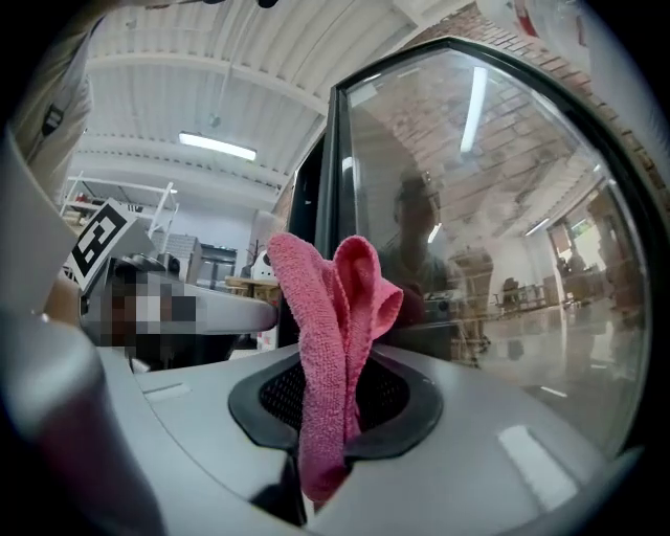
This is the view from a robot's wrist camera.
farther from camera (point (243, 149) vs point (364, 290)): point (243, 149)
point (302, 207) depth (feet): 2
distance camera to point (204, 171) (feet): 7
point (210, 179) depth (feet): 8
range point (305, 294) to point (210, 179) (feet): 12
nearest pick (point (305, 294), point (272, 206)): point (305, 294)
